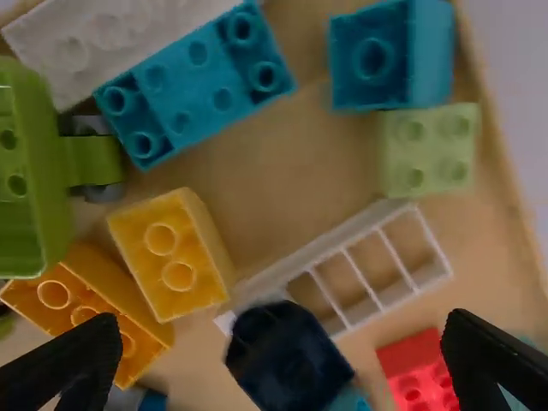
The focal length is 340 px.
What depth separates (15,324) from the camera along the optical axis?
0.17 meters

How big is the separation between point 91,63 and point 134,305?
0.10 m

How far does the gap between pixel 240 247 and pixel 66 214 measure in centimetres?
7.1

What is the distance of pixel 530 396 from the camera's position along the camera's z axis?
6.3cm

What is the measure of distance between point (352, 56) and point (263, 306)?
10.5cm

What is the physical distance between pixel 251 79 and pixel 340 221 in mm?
72

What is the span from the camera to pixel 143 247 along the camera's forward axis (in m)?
0.13

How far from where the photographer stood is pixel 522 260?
0.15 m

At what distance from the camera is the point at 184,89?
0.390 feet

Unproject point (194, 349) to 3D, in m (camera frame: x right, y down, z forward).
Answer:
(-0.045, 0.073, 0.171)

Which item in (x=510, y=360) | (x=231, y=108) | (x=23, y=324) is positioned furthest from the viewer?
(x=23, y=324)

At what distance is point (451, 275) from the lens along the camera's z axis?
0.15 meters

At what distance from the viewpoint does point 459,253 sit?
15.5cm

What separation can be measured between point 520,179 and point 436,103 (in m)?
0.06

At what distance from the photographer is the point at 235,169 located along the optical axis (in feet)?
0.48

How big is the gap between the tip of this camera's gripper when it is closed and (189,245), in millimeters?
57

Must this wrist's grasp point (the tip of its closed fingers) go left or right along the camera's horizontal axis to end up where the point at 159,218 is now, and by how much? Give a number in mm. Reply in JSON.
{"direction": "left", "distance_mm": 48}

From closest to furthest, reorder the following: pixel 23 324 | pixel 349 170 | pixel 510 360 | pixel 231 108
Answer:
pixel 510 360 < pixel 231 108 < pixel 349 170 < pixel 23 324

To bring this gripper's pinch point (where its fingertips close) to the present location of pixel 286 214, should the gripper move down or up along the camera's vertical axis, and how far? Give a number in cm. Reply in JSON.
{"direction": "up", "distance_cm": 3.2}

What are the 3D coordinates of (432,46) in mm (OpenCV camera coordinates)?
(54, -58, 118)

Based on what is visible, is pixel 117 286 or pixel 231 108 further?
pixel 117 286

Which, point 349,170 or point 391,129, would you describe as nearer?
point 391,129

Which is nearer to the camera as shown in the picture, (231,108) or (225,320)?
(231,108)

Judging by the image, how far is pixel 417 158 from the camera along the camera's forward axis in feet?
0.41

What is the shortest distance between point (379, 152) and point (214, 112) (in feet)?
0.22

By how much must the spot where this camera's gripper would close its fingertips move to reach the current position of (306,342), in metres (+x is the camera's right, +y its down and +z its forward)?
(0.009, 0.015, 0.029)

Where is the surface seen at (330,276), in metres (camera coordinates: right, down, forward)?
(0.023, 0.032, 0.155)
